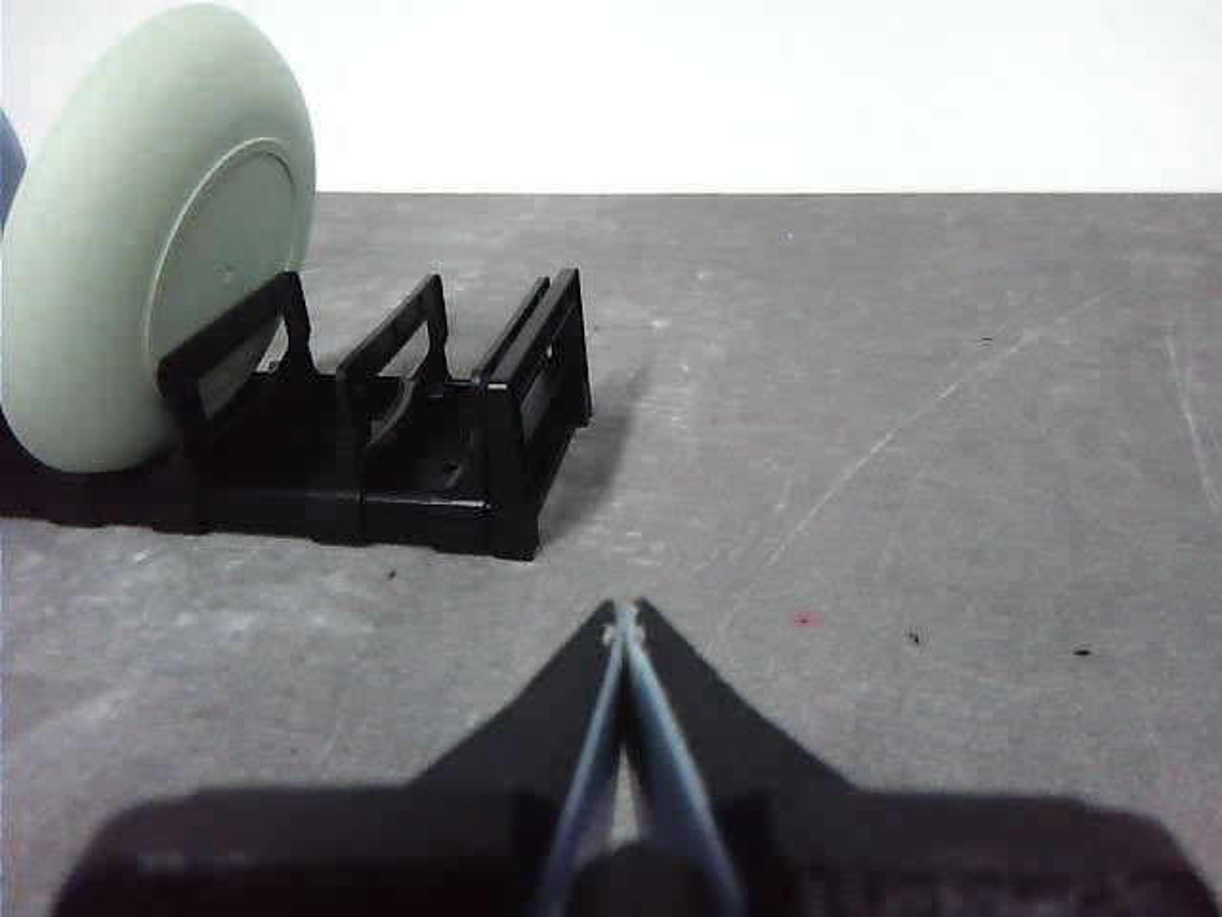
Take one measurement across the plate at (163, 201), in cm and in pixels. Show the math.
Physical span ≈ 17.2 cm
Edge pixels: (8, 421), (279, 55)
Span in the image = √((279 − 8)² + (421 − 55)²) = 455 px
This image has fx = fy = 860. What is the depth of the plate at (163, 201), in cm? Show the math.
Depth = focal length × physical span ÷ span in the image = 860 × 17.2 ÷ 455 = 32.5 cm
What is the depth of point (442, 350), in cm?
43.1
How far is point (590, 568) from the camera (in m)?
0.34
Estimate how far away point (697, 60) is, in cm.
71.2
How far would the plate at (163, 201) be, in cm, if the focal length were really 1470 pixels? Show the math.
Depth = focal length × physical span ÷ span in the image = 1470 × 17.2 ÷ 455 = 55.6 cm
